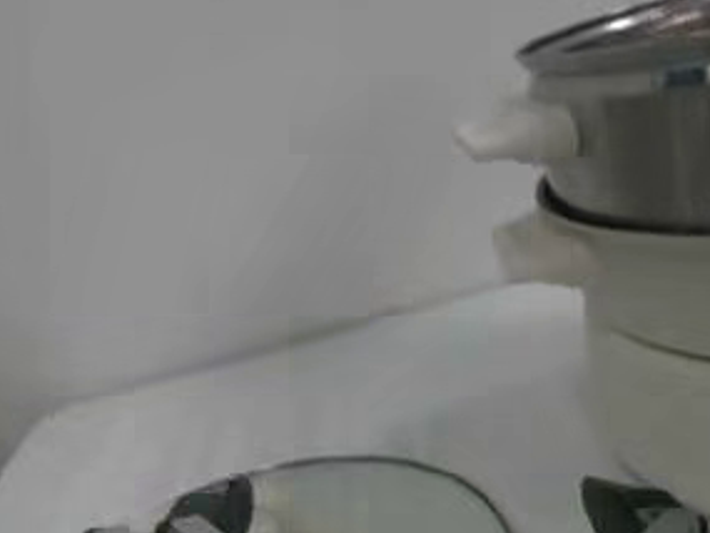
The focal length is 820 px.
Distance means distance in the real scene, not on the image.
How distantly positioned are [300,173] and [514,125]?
1.219 ft

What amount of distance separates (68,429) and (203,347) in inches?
5.27

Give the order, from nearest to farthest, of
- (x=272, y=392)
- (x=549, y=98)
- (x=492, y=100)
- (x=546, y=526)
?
(x=549, y=98) < (x=546, y=526) < (x=272, y=392) < (x=492, y=100)

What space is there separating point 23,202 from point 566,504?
51.7cm

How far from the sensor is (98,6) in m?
0.667

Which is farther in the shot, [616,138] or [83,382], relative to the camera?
[83,382]

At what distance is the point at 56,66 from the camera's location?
67.8cm

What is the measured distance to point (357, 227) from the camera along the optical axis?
724 mm

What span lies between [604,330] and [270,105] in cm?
39.8

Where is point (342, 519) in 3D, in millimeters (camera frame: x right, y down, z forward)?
(-7, 141, 453)

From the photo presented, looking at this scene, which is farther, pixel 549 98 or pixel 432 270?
pixel 432 270

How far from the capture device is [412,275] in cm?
73.7

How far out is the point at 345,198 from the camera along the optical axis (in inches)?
28.23

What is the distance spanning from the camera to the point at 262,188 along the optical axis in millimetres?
711

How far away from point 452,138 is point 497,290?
14.1 centimetres

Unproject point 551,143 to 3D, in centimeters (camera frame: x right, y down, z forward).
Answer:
(8.4, -5.2, 34.8)

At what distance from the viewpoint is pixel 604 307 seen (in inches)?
14.73

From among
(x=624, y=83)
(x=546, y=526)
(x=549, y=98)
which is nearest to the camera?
(x=624, y=83)

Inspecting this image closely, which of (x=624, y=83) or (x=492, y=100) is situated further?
(x=492, y=100)

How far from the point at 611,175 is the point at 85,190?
1.643 feet

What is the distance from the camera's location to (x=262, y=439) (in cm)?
57.8

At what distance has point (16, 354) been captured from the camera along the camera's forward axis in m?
0.740

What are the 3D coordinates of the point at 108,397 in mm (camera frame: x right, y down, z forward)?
(-224, 119, 744)
